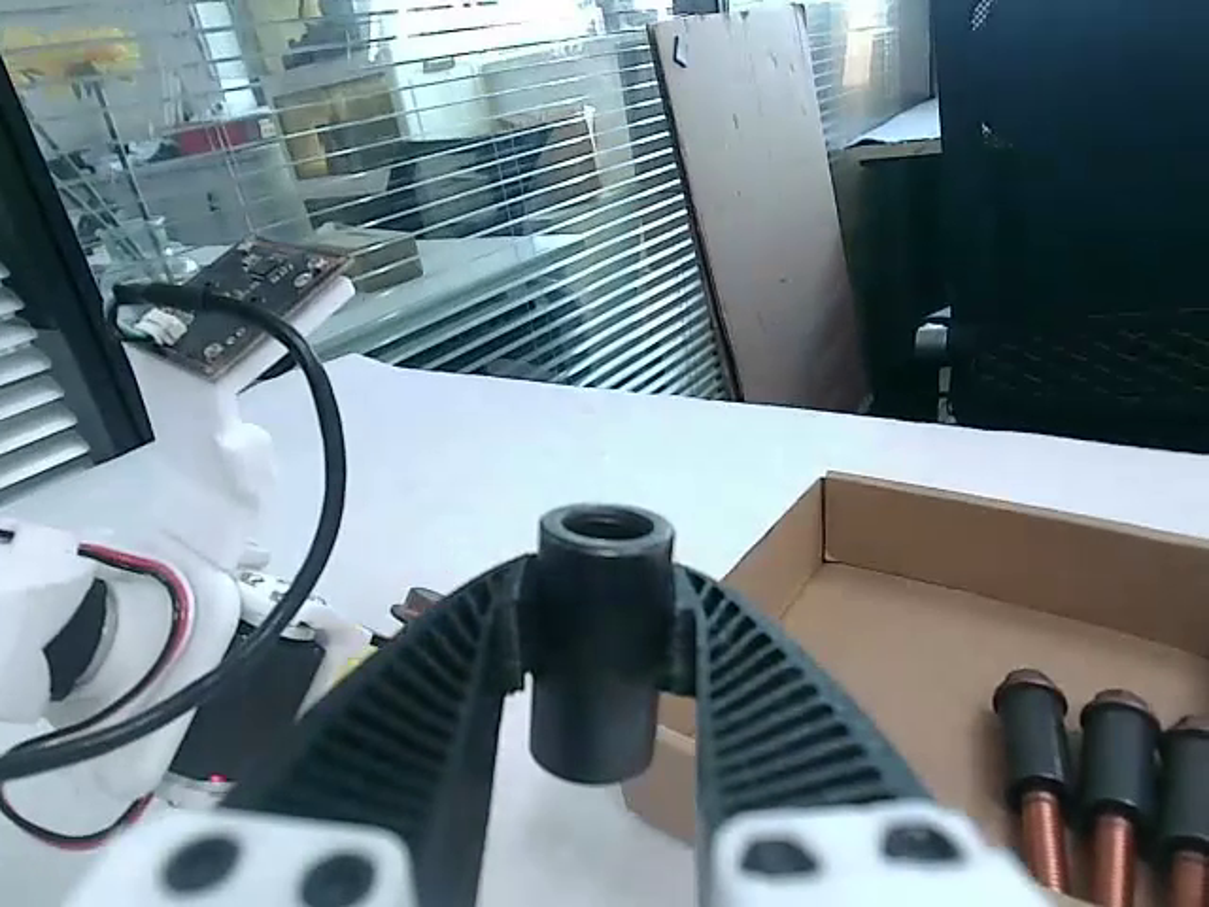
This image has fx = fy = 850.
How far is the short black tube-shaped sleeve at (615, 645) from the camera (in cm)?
12.3
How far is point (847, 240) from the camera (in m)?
1.360
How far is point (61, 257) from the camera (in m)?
0.599
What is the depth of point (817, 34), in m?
1.231
